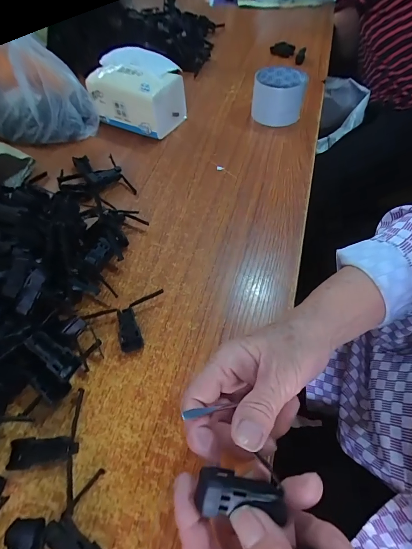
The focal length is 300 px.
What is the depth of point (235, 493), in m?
0.163
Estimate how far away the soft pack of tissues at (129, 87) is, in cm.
51.2
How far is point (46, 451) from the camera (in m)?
0.231
